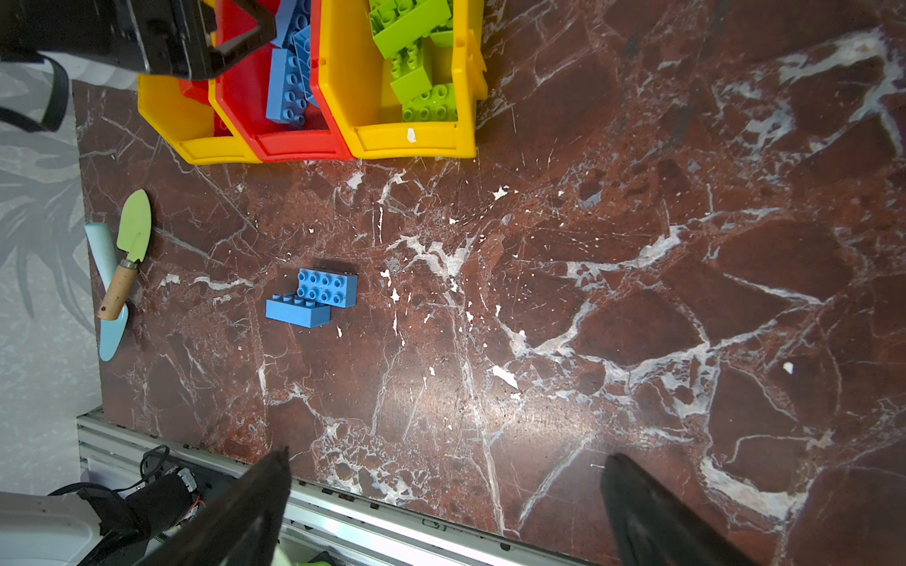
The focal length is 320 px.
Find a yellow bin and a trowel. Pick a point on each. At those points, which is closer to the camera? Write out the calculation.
Yellow bin: at (354, 69), depth ~ 27.8 cm
Trowel: at (133, 237), depth ~ 48.3 cm
Comparison: 27.8 < 48.3
Answer: yellow bin
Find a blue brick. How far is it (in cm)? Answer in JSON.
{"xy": [325, 287], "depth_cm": 33.9}
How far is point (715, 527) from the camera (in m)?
0.249
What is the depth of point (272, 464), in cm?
8.6
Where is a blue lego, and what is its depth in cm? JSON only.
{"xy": [284, 111], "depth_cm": 33.0}
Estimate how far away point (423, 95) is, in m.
0.283
